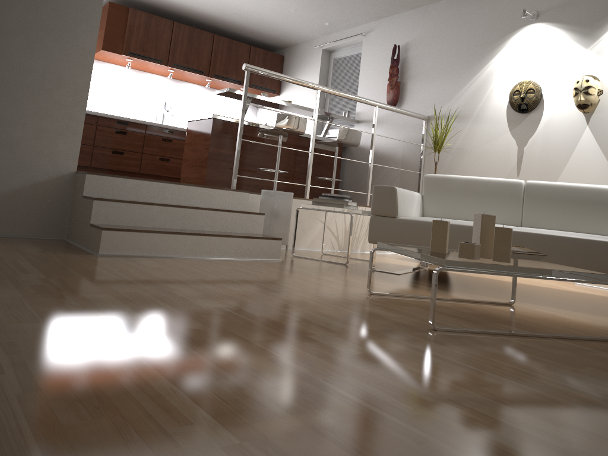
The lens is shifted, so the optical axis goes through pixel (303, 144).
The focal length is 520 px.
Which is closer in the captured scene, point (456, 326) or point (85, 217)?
point (456, 326)

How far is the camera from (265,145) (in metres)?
5.90

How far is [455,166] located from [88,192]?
353 centimetres

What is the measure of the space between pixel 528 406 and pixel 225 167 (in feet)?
15.2

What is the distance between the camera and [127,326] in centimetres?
146

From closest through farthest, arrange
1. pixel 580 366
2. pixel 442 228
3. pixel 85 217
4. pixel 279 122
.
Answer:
pixel 580 366 → pixel 442 228 → pixel 85 217 → pixel 279 122

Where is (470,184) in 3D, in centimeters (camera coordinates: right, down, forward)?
(123, 29, 384)

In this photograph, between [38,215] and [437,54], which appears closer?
[38,215]

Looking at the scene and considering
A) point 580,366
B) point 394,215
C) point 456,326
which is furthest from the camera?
point 394,215

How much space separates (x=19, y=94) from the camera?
3.28 metres

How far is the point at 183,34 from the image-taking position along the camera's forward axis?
23.4 feet

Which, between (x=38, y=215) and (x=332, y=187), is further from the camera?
(x=332, y=187)

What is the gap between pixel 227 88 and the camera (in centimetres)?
545

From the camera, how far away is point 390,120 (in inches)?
241

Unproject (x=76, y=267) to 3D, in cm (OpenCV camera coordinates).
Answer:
(-103, 55, 235)

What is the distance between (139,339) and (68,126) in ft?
8.13

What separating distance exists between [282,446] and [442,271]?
3.38 metres

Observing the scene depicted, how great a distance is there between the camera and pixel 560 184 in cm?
359

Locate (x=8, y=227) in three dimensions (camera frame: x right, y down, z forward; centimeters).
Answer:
(-183, 51, 322)

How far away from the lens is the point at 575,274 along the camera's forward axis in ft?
6.49

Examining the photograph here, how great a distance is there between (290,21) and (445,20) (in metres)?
2.15

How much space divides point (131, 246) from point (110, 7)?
4567 millimetres

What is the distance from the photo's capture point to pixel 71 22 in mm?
3477
